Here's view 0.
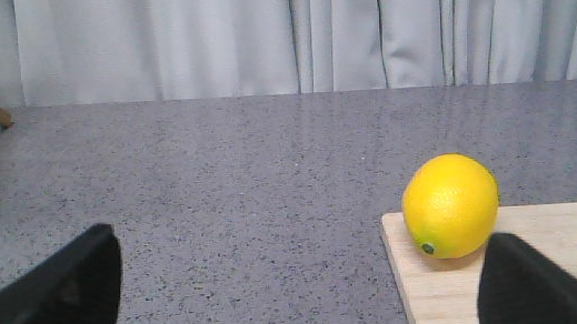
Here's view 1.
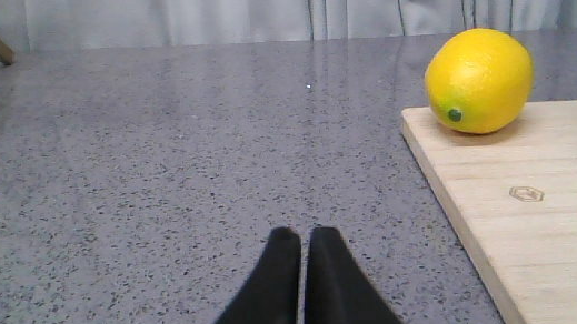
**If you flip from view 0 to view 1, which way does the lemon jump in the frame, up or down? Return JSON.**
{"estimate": "up"}

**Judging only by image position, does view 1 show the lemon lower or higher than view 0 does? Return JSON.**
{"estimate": "higher"}

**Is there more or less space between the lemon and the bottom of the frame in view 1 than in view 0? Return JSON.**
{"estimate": "more"}

